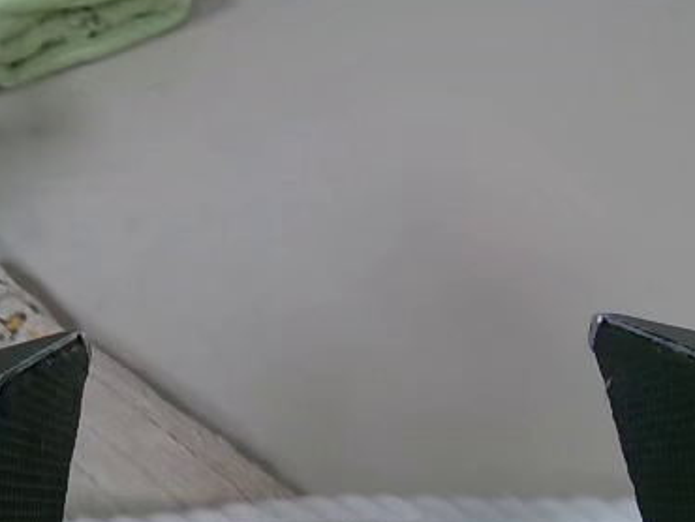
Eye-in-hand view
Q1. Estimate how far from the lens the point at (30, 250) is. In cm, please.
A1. Roughly 32.0 cm.

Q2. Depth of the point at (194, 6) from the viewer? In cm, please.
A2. Close to 53.0 cm.

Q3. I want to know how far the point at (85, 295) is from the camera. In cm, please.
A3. It's about 28.8 cm away.

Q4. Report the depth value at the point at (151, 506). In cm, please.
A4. Depth: 19.4 cm.

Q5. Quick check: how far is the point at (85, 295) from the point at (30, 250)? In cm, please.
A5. The distance is about 5.2 cm.

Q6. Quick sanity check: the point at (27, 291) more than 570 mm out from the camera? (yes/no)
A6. No

